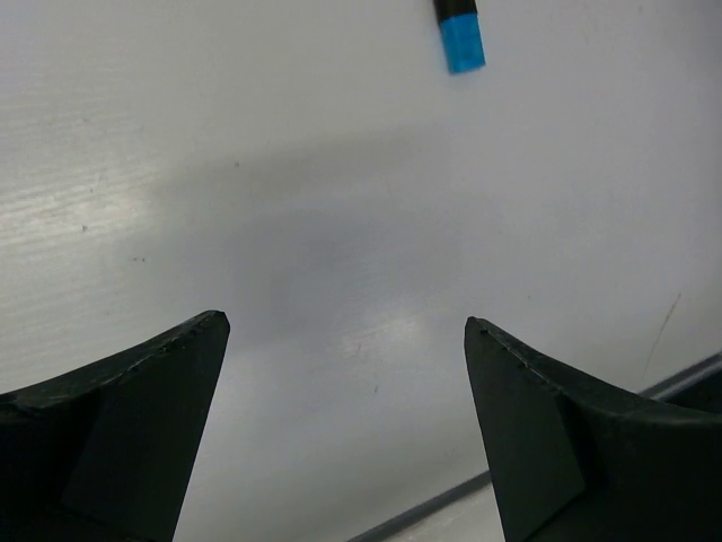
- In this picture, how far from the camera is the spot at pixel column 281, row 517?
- 30.2cm
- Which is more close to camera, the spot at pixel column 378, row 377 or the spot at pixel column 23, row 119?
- the spot at pixel column 23, row 119
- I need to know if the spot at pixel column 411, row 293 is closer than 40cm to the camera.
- yes
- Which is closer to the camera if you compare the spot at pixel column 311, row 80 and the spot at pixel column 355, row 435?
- the spot at pixel column 311, row 80
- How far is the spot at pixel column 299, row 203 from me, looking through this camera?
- 27.5cm
